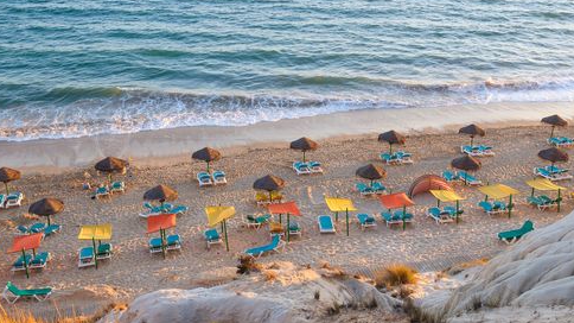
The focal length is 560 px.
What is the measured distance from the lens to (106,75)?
34429 millimetres

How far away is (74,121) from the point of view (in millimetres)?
28485

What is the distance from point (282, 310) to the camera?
879cm

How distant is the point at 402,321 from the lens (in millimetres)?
7325

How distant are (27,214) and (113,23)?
93.0 ft

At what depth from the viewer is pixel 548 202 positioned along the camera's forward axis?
1900 cm

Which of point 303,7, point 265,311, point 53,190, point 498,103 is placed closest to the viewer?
point 265,311

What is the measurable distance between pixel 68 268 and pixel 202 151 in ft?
24.3

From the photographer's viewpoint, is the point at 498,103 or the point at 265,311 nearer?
the point at 265,311

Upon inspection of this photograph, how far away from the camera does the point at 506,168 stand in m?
22.6

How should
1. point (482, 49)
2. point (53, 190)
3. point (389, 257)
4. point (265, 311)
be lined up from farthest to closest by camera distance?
point (482, 49), point (53, 190), point (389, 257), point (265, 311)

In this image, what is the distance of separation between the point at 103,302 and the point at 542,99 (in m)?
27.9

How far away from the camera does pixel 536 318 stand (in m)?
6.50

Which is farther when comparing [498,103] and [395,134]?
[498,103]

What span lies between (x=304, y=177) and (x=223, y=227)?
5.53 m

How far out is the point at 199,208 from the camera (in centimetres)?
1967

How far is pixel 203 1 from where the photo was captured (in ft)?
168

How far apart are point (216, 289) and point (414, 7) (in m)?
45.4

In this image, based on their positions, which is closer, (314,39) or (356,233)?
(356,233)

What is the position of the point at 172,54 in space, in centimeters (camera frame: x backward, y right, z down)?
(-3825, -773, -725)

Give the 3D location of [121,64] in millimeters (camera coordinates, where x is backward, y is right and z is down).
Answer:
(-35971, -10498, -6128)

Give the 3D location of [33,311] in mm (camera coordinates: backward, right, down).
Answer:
(-13644, -6137, 3640)

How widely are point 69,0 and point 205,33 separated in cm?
1664
